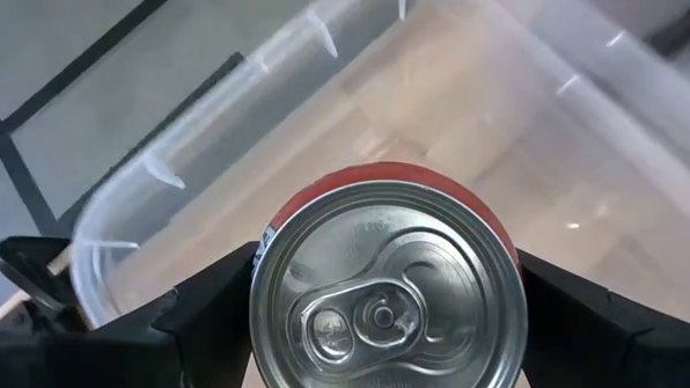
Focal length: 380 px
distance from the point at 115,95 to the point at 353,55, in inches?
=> ~56.0 inches
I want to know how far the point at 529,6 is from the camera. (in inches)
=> ~11.2 inches
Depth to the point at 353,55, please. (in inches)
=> ~11.8 inches
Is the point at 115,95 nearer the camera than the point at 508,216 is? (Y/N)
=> N
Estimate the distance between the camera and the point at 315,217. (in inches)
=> ~3.3 inches
